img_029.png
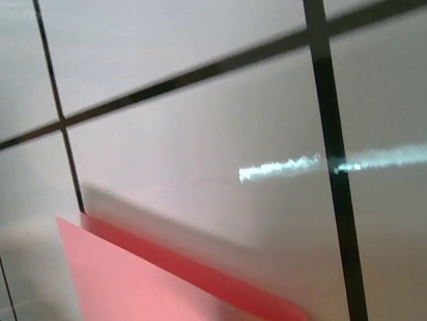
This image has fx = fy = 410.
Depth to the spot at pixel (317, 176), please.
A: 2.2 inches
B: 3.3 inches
B: 3.3 inches
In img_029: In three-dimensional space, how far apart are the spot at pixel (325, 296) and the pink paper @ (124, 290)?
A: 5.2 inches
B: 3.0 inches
B: 3.0 inches
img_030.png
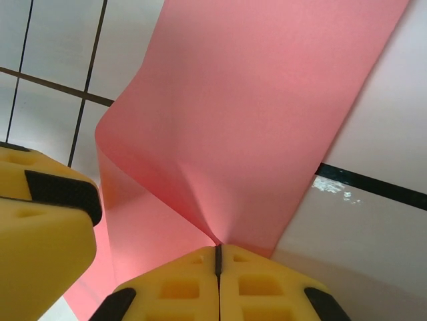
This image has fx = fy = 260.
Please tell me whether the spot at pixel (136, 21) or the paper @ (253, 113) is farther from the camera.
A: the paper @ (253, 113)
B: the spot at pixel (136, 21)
B: the spot at pixel (136, 21)
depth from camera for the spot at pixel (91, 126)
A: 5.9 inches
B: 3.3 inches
A: 5.9 inches
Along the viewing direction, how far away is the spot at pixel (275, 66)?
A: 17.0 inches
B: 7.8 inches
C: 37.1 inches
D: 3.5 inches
D: 3.5 inches
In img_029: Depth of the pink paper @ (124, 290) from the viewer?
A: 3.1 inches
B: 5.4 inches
B: 5.4 inches
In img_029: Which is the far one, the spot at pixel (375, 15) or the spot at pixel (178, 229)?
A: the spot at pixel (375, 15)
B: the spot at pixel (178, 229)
B: the spot at pixel (178, 229)
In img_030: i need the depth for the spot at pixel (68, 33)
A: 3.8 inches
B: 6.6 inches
B: 6.6 inches
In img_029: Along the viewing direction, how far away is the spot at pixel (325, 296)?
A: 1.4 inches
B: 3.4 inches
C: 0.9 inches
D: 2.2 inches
B: 3.4 inches
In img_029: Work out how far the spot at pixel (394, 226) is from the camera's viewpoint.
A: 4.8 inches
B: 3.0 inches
B: 3.0 inches
